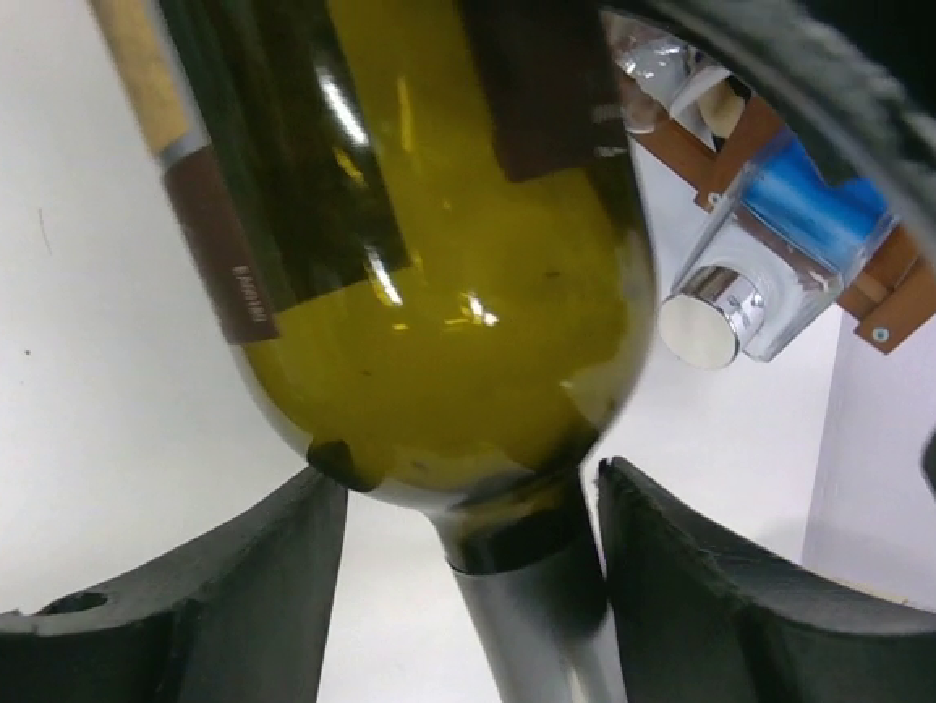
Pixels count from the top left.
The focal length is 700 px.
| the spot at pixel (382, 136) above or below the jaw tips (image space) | above |
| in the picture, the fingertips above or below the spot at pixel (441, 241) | below |
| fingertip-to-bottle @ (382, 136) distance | 8 cm |
